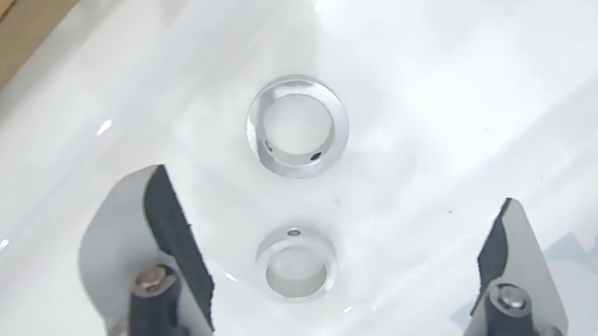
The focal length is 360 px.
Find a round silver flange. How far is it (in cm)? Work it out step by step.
Position in the image: (320, 157)
Edges: (297, 75), (297, 178)
Span in pixels = 178 - 75 = 103 px
Physical span: about 5.2 cm
Depth = focal length * physical span / span in pixels = 360 * 5.2 / 103 = 18.2 cm
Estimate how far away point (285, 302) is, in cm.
22.6
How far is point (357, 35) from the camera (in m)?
0.174
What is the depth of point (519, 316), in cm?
8.0
